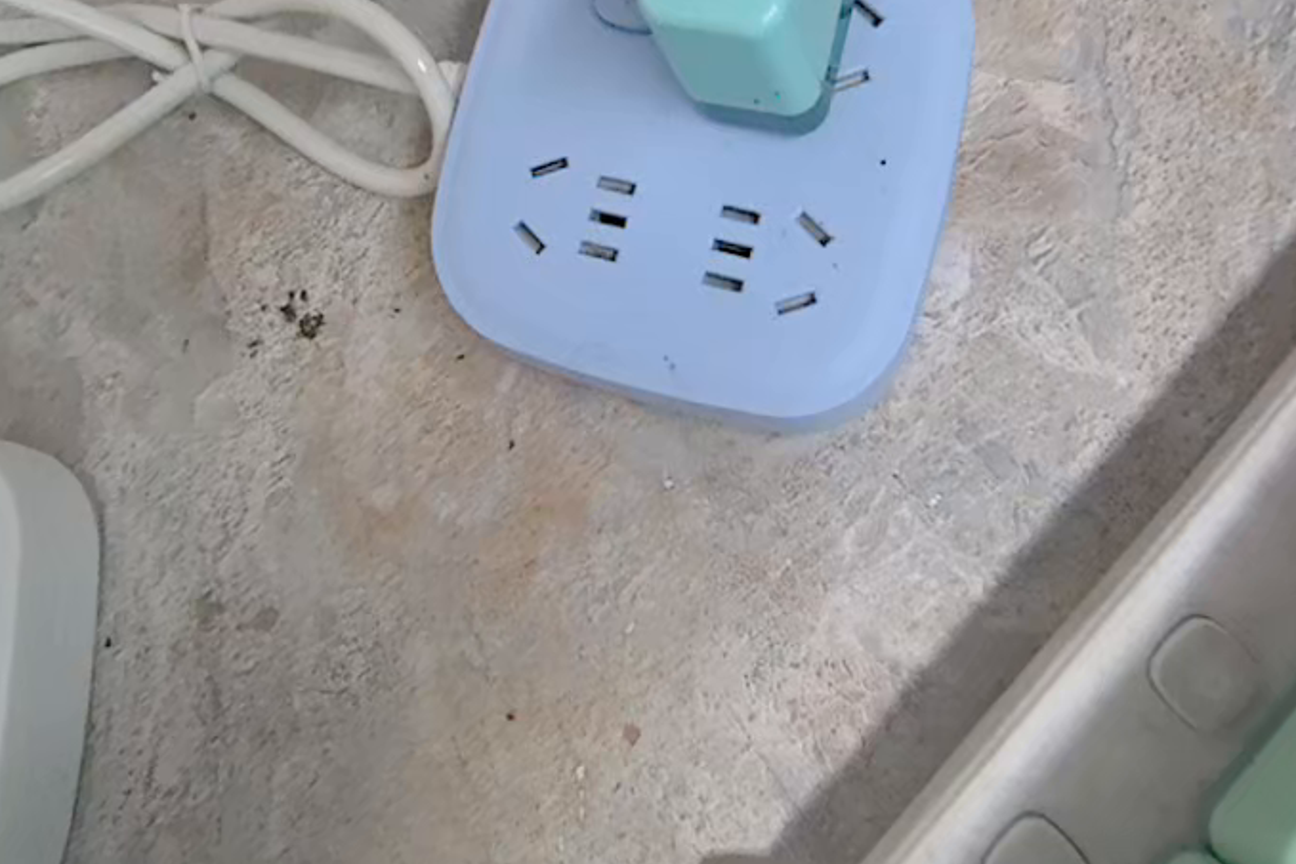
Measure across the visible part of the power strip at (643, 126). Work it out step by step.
Physical span ≈ 9.8 cm
Opposite edges: (467, 81), (948, 205)
Span in the image = √((948 - 467)² + (205 - 81)²) = 497 px
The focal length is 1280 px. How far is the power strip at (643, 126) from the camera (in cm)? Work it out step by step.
Distance = focal length · physical span / span in the image = 1280 · 9.8 / 497 = 25.2 cm
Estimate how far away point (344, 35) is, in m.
0.291
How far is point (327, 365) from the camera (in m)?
0.281
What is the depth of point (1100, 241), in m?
0.264
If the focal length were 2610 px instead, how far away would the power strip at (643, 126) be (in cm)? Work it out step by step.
Distance = focal length · physical span / span in the image = 2610 · 9.8 / 497 = 51.5 cm
